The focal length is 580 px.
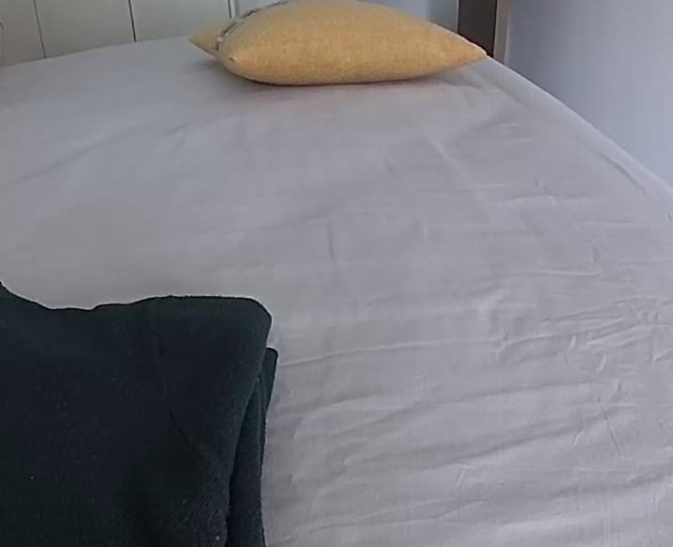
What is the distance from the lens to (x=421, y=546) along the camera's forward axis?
0.264m

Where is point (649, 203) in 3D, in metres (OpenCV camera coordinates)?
(0.394, -0.111, 0.654)

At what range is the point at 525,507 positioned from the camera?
0.938 ft

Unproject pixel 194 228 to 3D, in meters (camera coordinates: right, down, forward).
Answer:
(-0.132, -0.045, 0.537)

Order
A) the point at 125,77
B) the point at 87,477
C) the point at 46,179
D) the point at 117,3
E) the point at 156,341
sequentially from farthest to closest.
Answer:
the point at 117,3 → the point at 125,77 → the point at 46,179 → the point at 156,341 → the point at 87,477

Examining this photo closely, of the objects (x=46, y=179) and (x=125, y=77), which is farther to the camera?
(x=125, y=77)

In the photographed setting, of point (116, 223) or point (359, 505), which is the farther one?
point (116, 223)

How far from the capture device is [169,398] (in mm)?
295

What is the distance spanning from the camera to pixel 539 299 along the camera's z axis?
17.94 inches

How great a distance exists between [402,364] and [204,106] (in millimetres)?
659

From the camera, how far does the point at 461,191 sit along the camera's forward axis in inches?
24.65

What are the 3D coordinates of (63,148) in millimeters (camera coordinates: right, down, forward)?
(-383, -202, 772)

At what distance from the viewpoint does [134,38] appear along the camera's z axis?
233.2 cm

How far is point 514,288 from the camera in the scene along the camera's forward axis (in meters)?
0.467

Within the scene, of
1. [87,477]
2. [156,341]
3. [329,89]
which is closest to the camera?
[87,477]

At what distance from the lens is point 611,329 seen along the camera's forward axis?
430 millimetres

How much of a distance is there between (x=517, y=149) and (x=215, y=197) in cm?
41.3

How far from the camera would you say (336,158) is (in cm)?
68.8

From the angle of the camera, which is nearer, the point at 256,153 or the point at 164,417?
the point at 164,417

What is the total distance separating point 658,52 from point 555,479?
6.727 ft

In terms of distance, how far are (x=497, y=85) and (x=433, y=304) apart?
768mm

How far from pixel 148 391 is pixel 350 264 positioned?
229mm

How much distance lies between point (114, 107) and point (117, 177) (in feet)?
1.165
